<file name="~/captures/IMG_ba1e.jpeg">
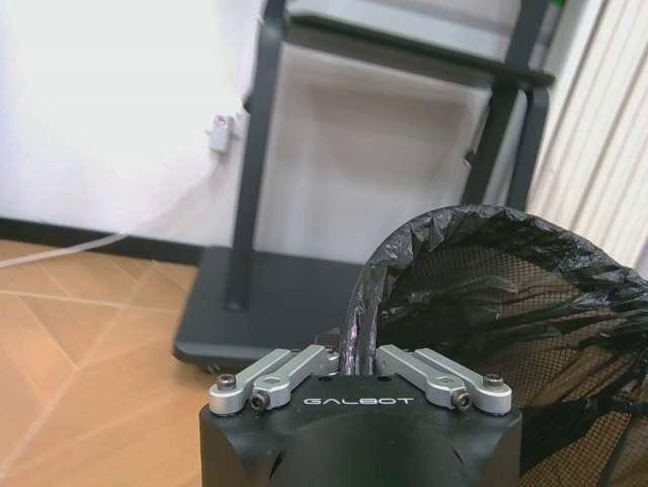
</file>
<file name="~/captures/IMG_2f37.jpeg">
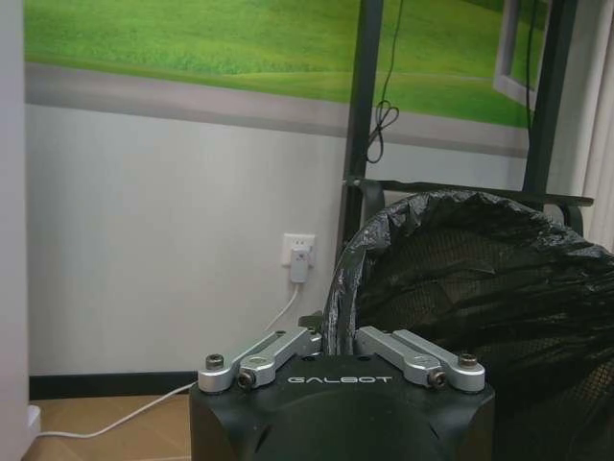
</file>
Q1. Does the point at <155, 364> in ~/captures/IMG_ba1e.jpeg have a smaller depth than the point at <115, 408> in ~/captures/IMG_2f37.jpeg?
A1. yes

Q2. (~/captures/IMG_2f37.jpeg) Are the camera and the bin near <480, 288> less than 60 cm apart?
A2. yes

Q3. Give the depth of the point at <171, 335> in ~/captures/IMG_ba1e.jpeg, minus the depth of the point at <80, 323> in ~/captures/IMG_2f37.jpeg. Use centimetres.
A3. -13.8 cm

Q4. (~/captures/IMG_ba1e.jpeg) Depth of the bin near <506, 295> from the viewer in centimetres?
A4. approx. 25.6 cm

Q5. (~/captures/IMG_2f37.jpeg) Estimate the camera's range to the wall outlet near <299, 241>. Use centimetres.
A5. approx. 98.4 cm

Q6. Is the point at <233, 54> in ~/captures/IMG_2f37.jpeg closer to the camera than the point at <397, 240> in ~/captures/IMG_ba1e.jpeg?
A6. no

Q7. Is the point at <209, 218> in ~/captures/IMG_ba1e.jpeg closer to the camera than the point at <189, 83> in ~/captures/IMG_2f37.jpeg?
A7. no

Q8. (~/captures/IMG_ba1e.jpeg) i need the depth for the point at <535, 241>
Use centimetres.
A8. approx. 24.8 cm

